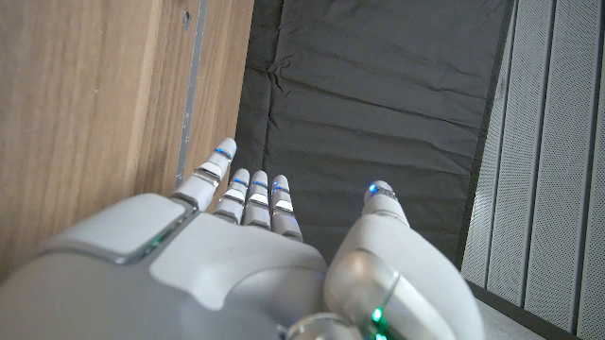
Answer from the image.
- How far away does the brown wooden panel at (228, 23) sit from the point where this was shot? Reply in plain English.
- It's about 330 millimetres away.
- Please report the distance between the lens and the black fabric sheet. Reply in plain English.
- It's about 653 millimetres away.
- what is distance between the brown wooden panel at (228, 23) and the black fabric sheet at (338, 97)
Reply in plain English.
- About 400 millimetres.
